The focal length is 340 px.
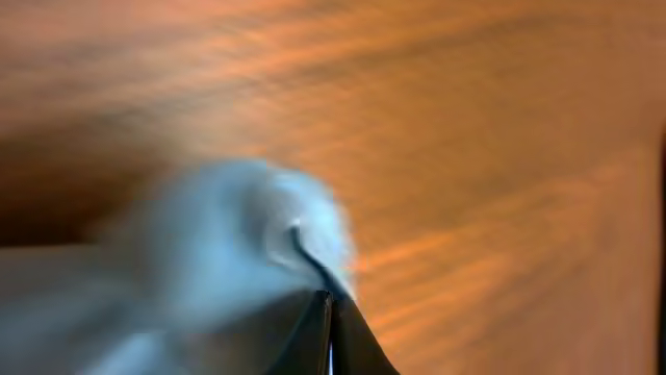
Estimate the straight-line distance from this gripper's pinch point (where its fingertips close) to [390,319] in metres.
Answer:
0.093

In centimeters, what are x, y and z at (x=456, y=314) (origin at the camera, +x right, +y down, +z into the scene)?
(7.3, 7.5, 20.0)

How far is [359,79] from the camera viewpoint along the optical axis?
0.519 ft

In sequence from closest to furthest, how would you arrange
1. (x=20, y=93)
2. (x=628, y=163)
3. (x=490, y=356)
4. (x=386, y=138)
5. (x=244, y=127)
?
(x=20, y=93) < (x=244, y=127) < (x=386, y=138) < (x=490, y=356) < (x=628, y=163)

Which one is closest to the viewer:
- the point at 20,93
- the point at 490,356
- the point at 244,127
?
the point at 20,93

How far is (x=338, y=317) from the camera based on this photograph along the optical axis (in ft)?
0.250

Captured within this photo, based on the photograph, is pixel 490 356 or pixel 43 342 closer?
pixel 43 342

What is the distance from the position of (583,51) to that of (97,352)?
34.4 cm

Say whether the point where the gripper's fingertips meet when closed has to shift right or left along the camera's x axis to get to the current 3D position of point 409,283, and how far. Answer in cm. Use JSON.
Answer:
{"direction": "right", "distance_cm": 4.1}

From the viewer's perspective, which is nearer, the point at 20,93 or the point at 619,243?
the point at 20,93

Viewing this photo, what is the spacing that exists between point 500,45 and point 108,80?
0.208 m

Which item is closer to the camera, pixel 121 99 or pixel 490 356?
pixel 121 99

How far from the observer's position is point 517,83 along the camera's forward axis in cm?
21.8

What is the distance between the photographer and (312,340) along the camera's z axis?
6.6 cm

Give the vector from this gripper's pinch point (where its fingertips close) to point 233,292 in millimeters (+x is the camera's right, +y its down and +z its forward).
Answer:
(-38, 6, 35)

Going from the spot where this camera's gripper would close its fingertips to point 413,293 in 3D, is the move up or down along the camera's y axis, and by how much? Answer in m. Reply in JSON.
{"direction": "down", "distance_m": 0.023}

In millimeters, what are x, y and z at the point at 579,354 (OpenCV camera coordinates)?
(205, 139, 280)

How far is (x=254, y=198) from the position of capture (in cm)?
13.4

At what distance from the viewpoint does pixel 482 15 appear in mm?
198

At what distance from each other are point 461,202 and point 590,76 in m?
0.173

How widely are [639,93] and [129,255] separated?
41.6 centimetres

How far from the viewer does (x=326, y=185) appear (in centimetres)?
15.2

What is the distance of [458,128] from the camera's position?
19.3 centimetres

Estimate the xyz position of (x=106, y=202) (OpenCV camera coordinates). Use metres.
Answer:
(-0.076, 0.005, 0.112)

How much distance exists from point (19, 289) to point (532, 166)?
0.269 m

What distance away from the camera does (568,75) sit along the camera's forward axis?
24.8 cm

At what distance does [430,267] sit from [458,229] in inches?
1.15
